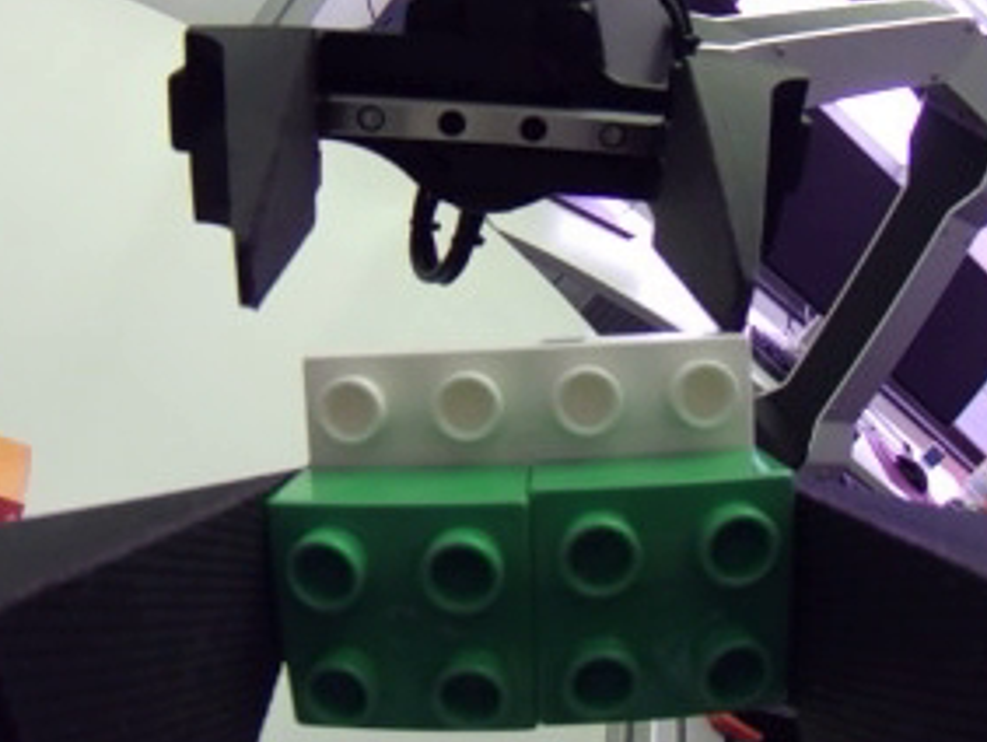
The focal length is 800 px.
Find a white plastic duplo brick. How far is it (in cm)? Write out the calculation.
Location: (540, 407)
Opposite edges: (305, 417), (752, 390)
Size in pixels = √((752 − 305)² + (417 − 390)²) = 448 px
True size ≈ 6.6 cm
Depth = focal length × true size / size in pixels = 800 × 6.6 / 448 = 11.8 cm
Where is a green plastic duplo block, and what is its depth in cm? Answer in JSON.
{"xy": [425, 617], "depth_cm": 9.6}
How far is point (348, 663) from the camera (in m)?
0.094
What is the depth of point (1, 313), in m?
0.348
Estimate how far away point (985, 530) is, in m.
0.067
